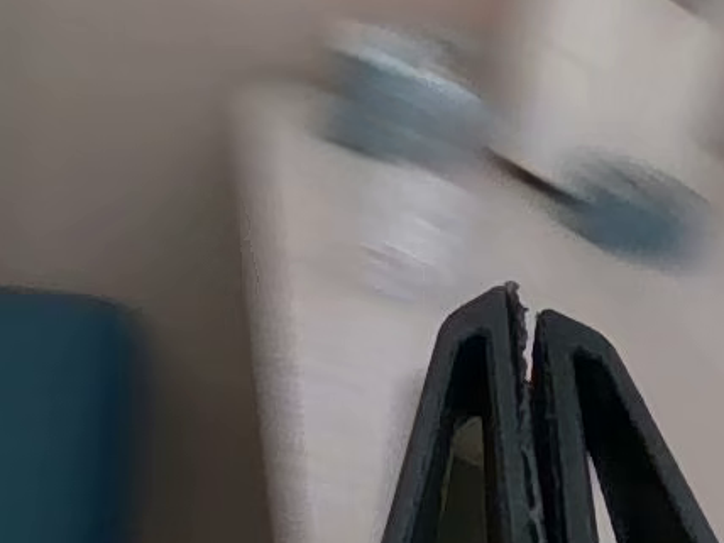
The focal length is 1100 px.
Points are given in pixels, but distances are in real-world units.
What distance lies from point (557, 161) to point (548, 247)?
175 mm

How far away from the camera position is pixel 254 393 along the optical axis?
1.487 m

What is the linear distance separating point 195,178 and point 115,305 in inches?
7.47

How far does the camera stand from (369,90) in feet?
3.505

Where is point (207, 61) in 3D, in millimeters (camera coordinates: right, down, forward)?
(-175, -238, 1305)

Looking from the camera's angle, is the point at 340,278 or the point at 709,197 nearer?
the point at 340,278

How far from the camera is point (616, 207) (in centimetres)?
100.2

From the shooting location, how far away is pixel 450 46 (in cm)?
133.0

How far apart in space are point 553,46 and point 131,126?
0.512 m

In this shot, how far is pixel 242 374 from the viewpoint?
1478 mm

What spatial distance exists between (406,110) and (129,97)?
15.88 inches

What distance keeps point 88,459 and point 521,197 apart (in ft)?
1.608

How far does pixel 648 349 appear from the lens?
81.6 cm

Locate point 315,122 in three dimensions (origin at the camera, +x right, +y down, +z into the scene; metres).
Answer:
(-0.046, -0.152, 1.169)

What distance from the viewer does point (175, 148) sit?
134.5 cm

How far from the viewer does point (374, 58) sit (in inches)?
41.97

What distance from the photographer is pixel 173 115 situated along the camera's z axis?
132.5cm

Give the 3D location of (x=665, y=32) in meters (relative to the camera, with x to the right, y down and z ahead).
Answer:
(0.288, -0.224, 1.052)

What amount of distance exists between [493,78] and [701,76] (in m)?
0.292
